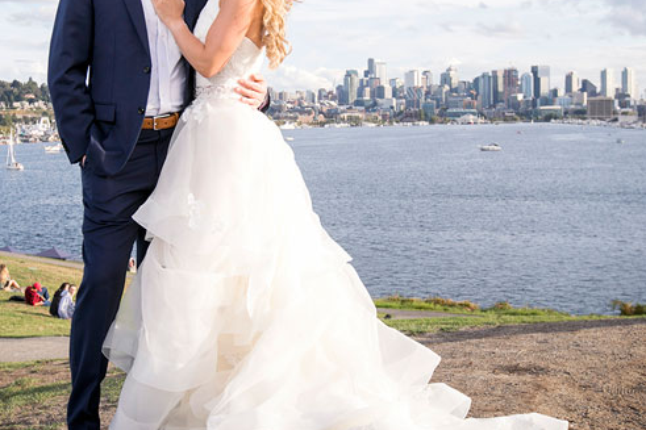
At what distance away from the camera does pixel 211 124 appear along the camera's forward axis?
3614 mm

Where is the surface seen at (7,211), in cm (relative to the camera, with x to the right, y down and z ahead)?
(-2969, -32, 6639)

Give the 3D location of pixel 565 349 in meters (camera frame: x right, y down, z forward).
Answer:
(2.10, 1.16, 6.74)

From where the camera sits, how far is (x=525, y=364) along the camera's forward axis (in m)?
5.87

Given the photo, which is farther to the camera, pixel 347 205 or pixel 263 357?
pixel 347 205

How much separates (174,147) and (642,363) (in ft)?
13.1

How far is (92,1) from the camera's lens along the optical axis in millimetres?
3575

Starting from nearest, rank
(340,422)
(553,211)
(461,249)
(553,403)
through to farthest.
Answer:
(340,422) < (553,403) < (461,249) < (553,211)

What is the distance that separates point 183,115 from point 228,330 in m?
1.12

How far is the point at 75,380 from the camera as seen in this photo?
12.1ft

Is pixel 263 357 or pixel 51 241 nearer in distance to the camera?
pixel 263 357

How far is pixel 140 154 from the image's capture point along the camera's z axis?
3.69 metres

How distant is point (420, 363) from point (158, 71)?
2048 mm

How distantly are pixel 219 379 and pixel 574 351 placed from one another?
12.9 ft

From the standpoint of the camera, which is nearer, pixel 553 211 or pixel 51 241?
pixel 51 241

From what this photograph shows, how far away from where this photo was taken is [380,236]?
48.9m

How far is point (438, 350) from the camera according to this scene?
7.80 m

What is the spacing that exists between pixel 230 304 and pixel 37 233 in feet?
173

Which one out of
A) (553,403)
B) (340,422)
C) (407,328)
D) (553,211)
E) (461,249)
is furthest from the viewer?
(553,211)

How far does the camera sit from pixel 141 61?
11.9ft

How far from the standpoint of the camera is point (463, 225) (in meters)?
53.2

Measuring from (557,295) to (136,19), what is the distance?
31.5m

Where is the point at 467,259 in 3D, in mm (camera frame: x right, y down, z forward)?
(7756, 2364, 40796)
